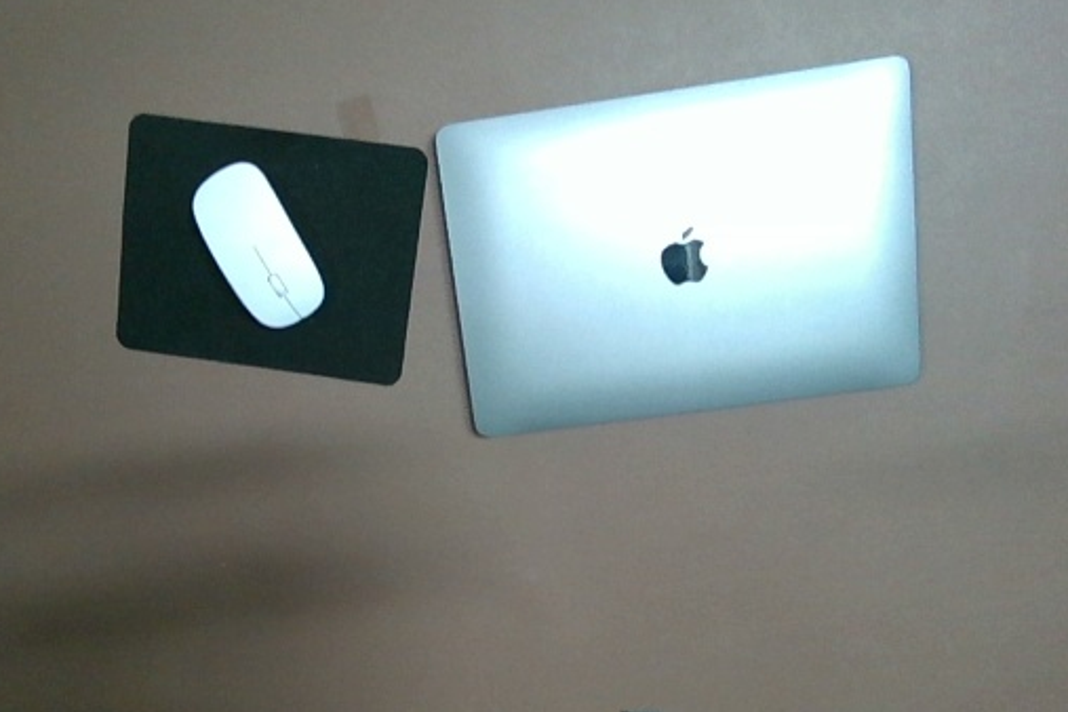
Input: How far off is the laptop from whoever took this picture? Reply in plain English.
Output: Estimated at 0.538 m.
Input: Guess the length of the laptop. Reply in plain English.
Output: Maybe 0.303 m.
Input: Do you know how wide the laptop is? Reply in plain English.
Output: Somewhere near 0.210 m.
